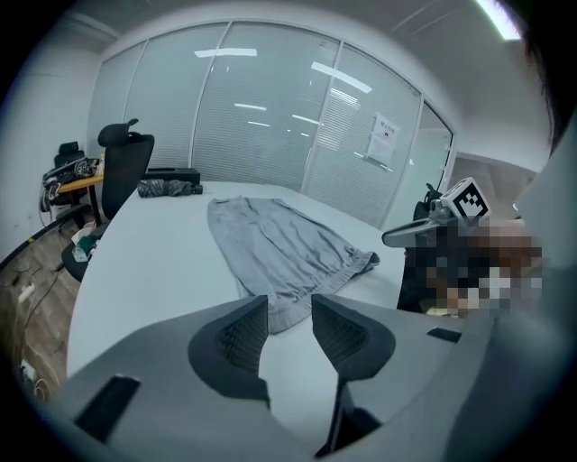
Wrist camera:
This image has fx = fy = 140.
The pants at <279, 249> and the point at <317, 178>: how much farther off is the second one?
Answer:
approx. 921 millimeters
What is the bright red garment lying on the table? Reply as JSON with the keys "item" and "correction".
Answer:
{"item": "a garment that looks like pants", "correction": "it is grey, not bright red"}
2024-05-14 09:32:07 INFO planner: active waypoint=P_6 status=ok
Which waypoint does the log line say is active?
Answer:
P_6
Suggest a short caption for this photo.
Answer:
Gripper facing a garment laid on a table
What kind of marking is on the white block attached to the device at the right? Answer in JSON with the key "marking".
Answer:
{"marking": "a black and white square pattern, like a fiducial marker"}
